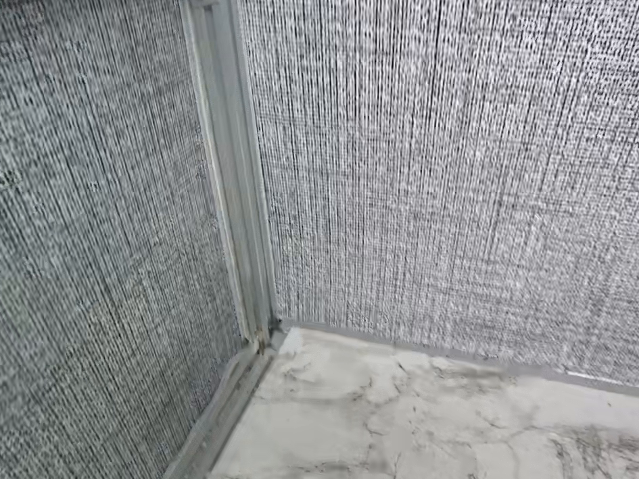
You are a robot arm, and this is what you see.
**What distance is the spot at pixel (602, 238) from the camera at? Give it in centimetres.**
It's about 45.8 centimetres away.

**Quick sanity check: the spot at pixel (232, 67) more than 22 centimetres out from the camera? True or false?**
true

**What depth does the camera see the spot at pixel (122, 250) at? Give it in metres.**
The spot at pixel (122, 250) sits about 0.410 metres away.

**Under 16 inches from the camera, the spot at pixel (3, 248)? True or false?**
true

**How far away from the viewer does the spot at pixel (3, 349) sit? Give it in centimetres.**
Roughly 31.2 centimetres.

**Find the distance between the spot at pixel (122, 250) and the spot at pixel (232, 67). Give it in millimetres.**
Just about 203 millimetres.

